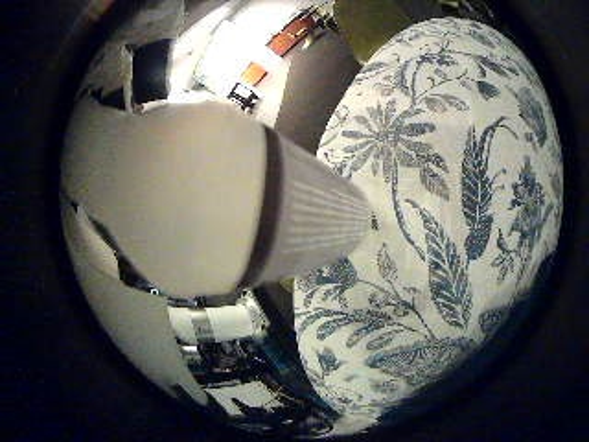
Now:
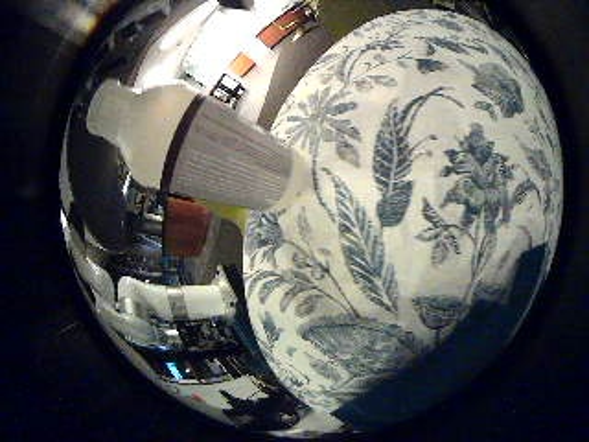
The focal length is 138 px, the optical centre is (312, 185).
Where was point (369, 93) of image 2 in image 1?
[443, 114]
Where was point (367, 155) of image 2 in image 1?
[455, 188]
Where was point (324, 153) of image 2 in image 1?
[406, 182]
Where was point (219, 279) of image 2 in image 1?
[247, 299]
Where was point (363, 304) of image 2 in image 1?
[442, 329]
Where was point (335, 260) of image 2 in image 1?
[422, 296]
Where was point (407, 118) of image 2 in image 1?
[485, 150]
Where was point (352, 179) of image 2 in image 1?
[442, 214]
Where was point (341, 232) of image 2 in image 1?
[431, 270]
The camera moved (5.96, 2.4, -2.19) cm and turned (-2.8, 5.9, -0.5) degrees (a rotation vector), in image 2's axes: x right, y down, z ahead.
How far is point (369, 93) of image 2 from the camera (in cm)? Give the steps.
In image 1: (443, 114)
Lens distortion: too large to triangulate
Estimated depth ≈ 12.2 cm
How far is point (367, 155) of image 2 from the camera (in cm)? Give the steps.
In image 1: (455, 188)
Lens distortion: too large to triangulate
Estimated depth ≈ 11.1 cm
